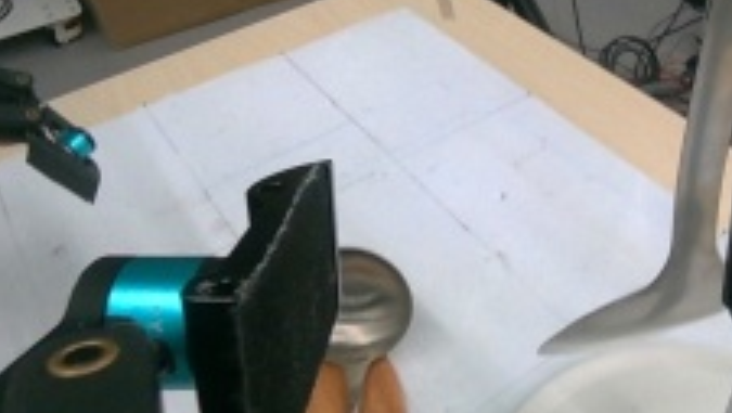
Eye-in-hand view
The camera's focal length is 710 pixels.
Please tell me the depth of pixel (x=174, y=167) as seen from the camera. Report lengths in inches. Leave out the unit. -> 22.2
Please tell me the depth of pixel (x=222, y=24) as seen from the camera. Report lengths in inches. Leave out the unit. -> 80.1
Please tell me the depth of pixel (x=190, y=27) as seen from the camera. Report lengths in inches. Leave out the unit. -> 80.3
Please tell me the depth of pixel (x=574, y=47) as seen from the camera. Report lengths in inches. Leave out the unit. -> 70.6
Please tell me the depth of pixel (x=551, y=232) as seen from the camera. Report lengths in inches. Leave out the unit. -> 18.0
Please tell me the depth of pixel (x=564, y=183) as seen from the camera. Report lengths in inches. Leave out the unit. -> 19.2
